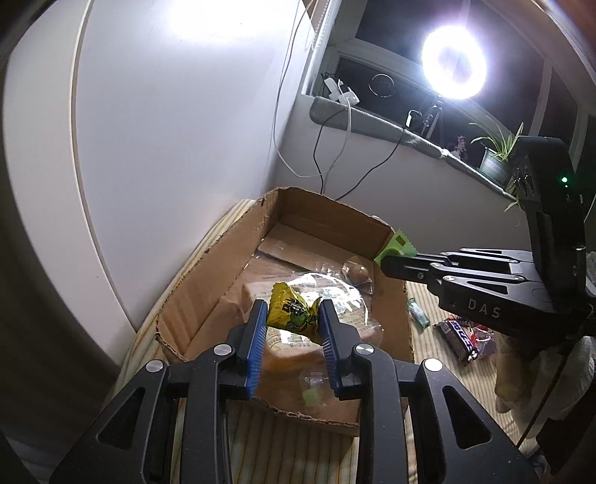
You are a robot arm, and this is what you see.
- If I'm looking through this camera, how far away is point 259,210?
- Approximately 25.9 cm.
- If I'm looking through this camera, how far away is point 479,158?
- Approximately 103.9 cm.
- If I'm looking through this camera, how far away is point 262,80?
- Approximately 26.9 cm.
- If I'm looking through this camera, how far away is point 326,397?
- Approximately 15.3 cm.
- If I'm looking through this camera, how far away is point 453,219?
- Approximately 65.5 cm.
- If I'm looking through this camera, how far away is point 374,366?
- Approximately 6.8 cm.
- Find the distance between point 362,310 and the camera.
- Approximately 19.8 cm.
